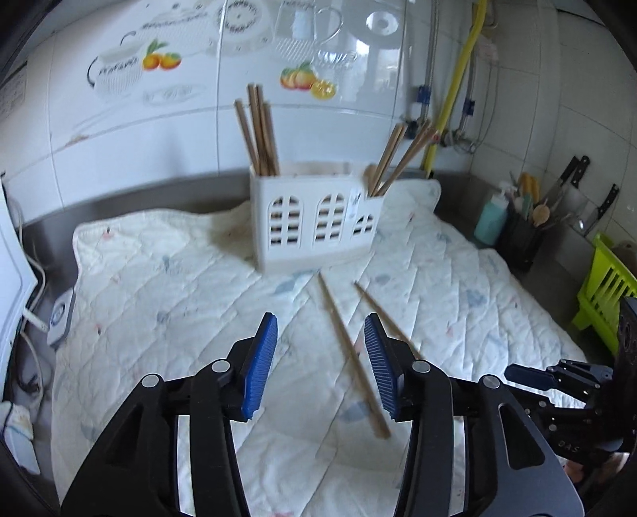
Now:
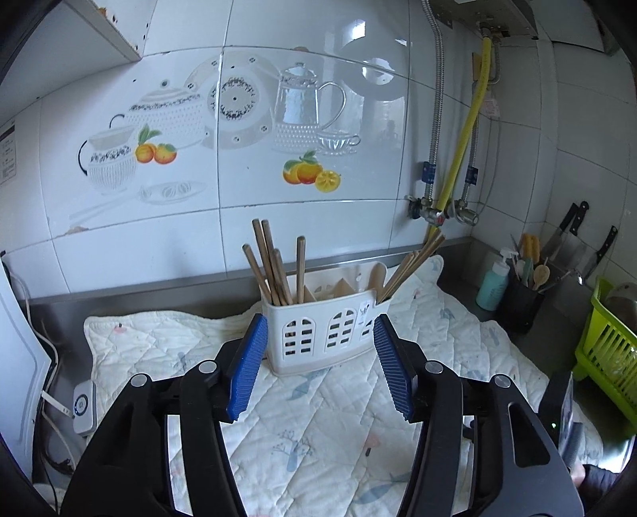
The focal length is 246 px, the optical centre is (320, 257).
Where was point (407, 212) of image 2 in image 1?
[403, 132]
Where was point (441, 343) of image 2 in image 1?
[438, 261]
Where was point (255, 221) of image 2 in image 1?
[249, 86]
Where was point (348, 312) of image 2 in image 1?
[338, 197]
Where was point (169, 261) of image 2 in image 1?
[164, 160]
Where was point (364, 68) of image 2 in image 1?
[363, 0]
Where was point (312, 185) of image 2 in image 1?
[308, 92]
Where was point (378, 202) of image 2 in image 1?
[373, 117]
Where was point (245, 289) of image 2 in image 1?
[236, 188]
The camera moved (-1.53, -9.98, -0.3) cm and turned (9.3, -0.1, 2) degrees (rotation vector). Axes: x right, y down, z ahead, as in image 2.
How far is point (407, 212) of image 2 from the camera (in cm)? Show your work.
Same point in image 1: (403, 132)
Lens distortion: too large to triangulate
Depth ≈ 49.6 cm
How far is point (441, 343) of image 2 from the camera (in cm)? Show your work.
Same point in image 1: (438, 261)
Lens distortion: too large to triangulate
Depth ≈ 40.9 cm
